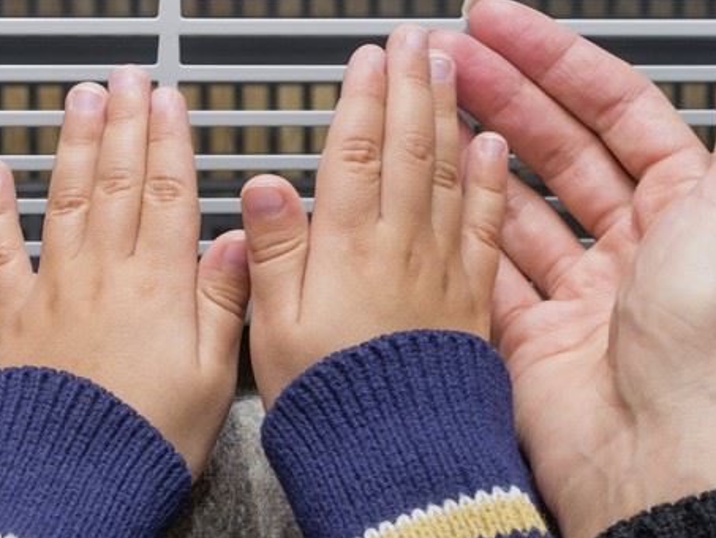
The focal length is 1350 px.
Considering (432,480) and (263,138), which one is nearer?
(432,480)

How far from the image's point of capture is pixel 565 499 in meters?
0.62

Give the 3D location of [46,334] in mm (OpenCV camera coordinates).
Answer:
(-140, 30, 601)

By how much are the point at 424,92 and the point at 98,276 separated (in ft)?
0.54

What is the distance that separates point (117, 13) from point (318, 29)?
0.50ft

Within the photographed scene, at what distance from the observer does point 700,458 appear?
0.58 m

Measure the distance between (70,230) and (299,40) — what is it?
133mm

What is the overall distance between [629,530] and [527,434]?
0.30ft

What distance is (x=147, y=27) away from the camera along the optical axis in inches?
21.9

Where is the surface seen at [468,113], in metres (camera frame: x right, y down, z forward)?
(0.05, -0.07, 0.63)

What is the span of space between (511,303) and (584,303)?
4 centimetres

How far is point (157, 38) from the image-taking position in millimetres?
578

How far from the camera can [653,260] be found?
597 millimetres

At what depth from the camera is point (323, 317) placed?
0.59m

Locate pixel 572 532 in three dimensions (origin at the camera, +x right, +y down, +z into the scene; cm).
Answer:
(9, 12, 61)

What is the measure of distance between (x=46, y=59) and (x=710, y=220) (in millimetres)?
295

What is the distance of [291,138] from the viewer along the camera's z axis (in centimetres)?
70

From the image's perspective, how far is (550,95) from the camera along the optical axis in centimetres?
63

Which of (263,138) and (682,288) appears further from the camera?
(263,138)

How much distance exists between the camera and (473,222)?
0.62 meters
